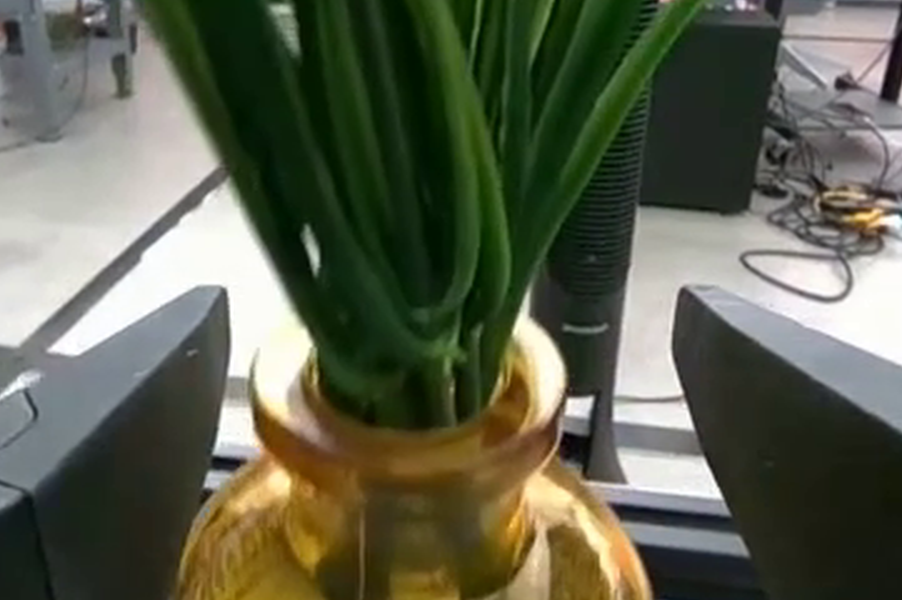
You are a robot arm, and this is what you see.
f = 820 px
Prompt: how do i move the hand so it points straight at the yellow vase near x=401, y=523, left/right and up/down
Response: left: 10 millimeters; down: 12 millimeters

